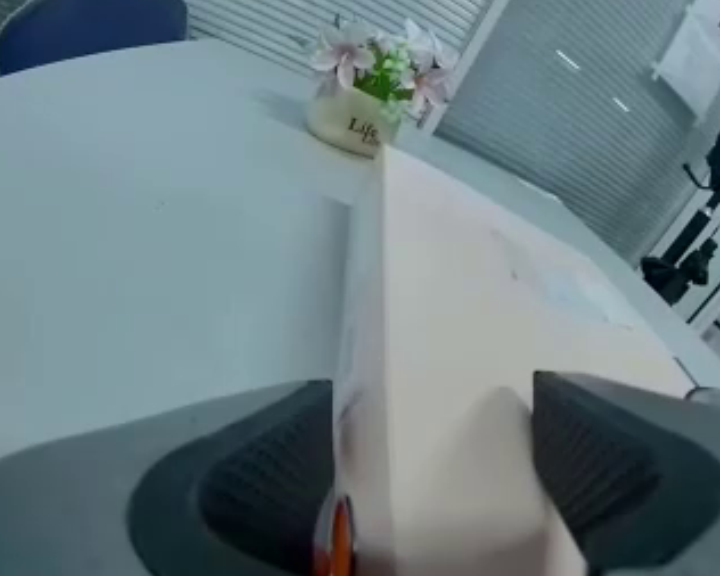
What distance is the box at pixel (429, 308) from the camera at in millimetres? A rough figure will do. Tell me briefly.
Maybe 115 millimeters.
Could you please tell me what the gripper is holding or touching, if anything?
The gripper's jaws are on either side of a pale, box-like object.
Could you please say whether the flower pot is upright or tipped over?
The flower pot is standing upright on the table.
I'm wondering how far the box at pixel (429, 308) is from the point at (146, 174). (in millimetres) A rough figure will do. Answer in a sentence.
It's about 208 millimeters.
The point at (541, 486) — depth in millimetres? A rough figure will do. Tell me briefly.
About 86 millimeters from the camera.
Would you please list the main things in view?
Table, potted flowers, pale box-like object, blue chair, window blinds, gripper jaws
